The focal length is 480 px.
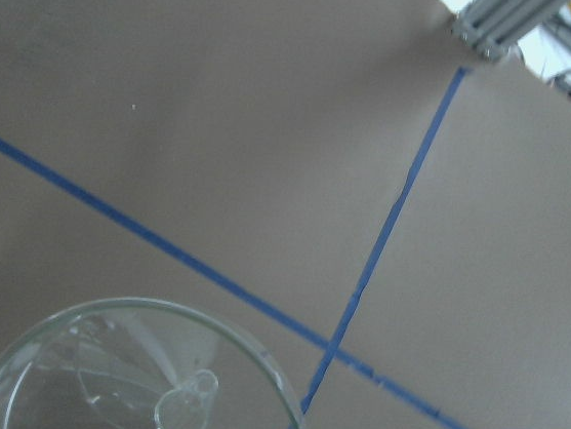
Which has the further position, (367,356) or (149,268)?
(367,356)

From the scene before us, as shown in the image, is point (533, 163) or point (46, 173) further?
point (533, 163)

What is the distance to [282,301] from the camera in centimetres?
44.7

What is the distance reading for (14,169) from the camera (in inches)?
16.20

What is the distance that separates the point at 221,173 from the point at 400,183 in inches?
7.25

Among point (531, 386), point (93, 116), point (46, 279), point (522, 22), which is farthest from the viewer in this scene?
point (522, 22)

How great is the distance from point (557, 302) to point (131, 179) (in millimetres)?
456

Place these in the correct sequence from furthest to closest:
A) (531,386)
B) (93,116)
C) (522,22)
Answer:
(522,22), (531,386), (93,116)

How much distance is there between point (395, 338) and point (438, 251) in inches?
3.91

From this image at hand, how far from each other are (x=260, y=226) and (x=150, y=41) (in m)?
0.210

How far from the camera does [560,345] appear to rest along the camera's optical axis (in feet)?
1.665

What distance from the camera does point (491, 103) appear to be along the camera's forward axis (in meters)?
0.537

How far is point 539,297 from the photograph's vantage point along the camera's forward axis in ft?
1.679

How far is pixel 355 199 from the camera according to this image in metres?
0.481

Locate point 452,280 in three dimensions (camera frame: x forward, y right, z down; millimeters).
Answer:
(491, 170, 67)

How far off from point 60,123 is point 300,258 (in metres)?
0.253

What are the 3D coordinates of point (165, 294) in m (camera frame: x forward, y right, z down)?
(0.423, -0.107, 0.071)

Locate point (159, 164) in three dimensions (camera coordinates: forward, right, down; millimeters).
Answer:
(441, -118, -46)

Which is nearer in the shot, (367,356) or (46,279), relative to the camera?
(46,279)

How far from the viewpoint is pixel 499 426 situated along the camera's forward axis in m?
0.476

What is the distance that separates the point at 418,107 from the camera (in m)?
0.516

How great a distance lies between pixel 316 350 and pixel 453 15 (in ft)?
1.313

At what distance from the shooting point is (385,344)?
46.3cm
